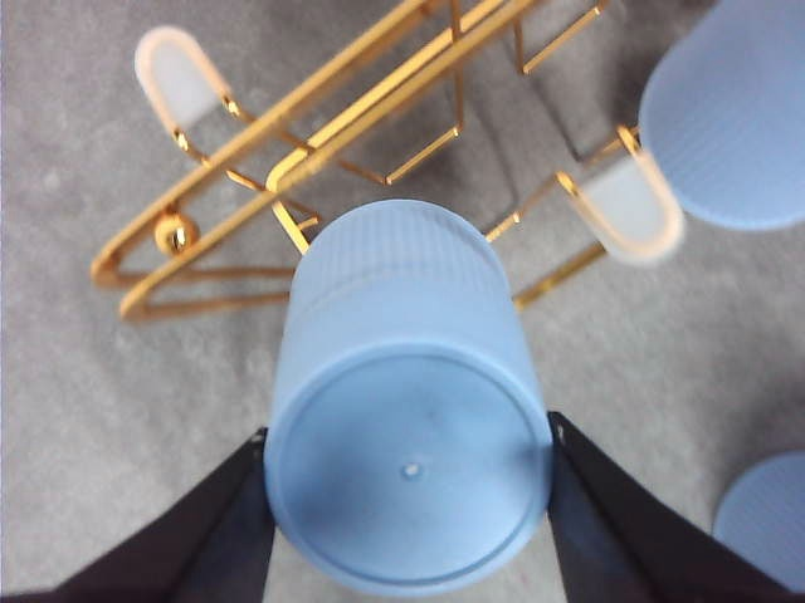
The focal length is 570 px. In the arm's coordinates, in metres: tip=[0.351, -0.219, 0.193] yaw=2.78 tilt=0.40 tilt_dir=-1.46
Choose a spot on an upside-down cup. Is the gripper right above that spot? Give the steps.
Upside-down cup: pixel (409, 459)
Going straight down, the gripper lands at: (416, 439)
Error right in the picture ≈ 0.002 m
Error up in the picture ≈ 0.001 m
Picture right, in the arm's axes = (cos(yaw), sin(yaw)) = (cos(2.78), sin(2.78)) = (-0.935, 0.354)
Picture up, in the arm's axes = (-sin(yaw), cos(yaw)) = (-0.354, -0.935)
Move = error right · picture right + error up · picture up = 0.002 · (-0.935, 0.354) + 0.001 · (-0.354, -0.935) = (-0.002, 0.000) m
Target = tip + move = (0.351, -0.219) + (-0.002, 0.000) = (0.349, -0.219) m
Length of the move = √((-0.002)² + 0.000²) = 0.002 m
Lined up (within 0.02 m)? 0.002 < 0.02, so yes
